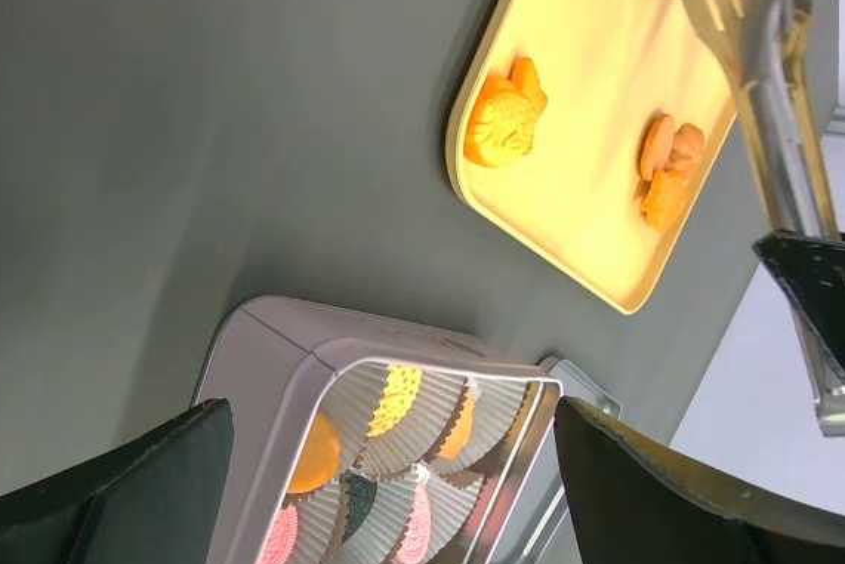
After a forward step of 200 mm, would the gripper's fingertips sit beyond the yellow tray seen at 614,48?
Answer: no
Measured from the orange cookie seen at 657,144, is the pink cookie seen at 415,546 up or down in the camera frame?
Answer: down
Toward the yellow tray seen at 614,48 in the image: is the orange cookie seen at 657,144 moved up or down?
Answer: up
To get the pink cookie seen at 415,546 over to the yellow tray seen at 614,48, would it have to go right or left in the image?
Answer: right
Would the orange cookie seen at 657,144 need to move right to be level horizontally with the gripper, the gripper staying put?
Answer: no
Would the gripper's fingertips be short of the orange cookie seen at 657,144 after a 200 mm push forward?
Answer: yes
